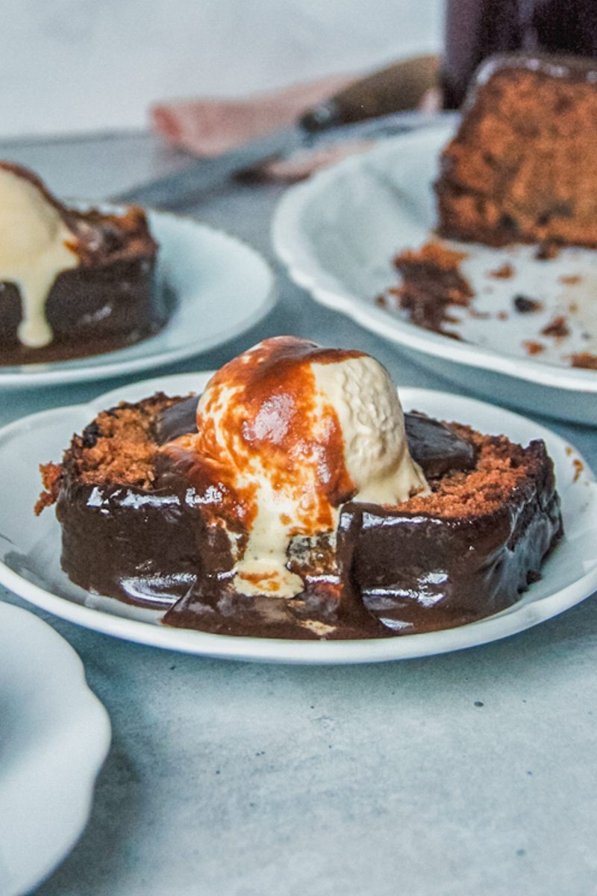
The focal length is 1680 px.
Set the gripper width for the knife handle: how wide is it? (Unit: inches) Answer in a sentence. From the image, the width of the knife handle is estimated at 0.7 inches.
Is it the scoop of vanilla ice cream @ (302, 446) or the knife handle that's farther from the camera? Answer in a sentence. Of the two, the scoop of vanilla ice cream @ (302, 446) and the knife handle, the farther is the knife handle.
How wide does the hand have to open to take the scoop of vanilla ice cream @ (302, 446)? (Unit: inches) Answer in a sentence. The real width of the scoop of vanilla ice cream @ (302, 446) is roughly 2.0 inches.
